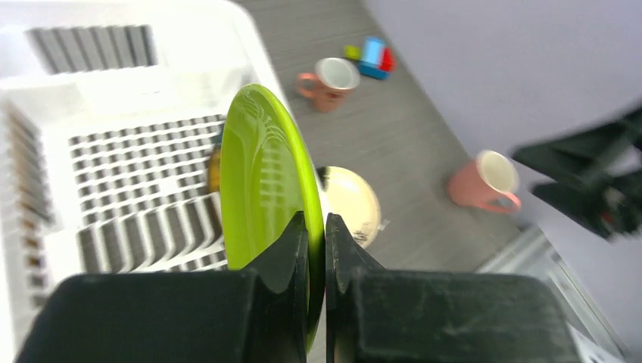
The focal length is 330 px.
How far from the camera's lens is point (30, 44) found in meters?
0.41

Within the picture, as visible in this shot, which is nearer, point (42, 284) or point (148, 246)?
point (42, 284)

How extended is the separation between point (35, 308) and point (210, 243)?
196 mm

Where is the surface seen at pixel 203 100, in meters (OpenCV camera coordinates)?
(-0.187, -0.129, 0.517)

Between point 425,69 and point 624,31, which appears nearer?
point 624,31

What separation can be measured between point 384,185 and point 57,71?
1.755ft

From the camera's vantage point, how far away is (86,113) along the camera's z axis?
1.488ft

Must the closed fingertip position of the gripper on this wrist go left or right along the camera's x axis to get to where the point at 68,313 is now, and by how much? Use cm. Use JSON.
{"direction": "left", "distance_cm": 2.1}

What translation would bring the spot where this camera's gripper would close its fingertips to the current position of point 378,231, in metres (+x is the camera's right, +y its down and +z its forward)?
(0.102, 0.066, 0.417)

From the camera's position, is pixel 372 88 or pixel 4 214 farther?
pixel 372 88

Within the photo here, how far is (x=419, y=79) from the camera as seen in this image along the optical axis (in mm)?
773

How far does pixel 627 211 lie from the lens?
276 millimetres

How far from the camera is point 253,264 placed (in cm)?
8.9

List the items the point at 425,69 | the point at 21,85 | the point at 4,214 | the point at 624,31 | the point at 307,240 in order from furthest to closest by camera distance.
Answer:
the point at 425,69 → the point at 624,31 → the point at 21,85 → the point at 4,214 → the point at 307,240

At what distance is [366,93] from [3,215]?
594 mm

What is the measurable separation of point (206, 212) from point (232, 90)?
194 millimetres

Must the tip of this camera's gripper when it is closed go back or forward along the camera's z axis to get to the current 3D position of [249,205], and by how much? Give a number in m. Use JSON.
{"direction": "forward", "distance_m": 0.072}

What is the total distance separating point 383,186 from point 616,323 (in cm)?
52.8

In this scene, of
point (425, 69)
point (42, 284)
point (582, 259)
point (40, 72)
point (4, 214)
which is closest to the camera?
point (4, 214)

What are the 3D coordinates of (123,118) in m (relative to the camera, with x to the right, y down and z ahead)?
(-0.296, -0.096, 0.485)

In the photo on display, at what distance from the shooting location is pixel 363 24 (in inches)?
30.66

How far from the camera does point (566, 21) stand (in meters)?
0.52

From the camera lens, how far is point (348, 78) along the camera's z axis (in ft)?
1.87

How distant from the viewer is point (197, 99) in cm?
51.0

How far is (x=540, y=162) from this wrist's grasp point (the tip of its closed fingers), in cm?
26.1

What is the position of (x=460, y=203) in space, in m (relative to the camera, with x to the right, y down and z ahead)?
(0.270, 0.041, 0.631)

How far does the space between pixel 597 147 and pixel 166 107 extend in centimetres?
53.8
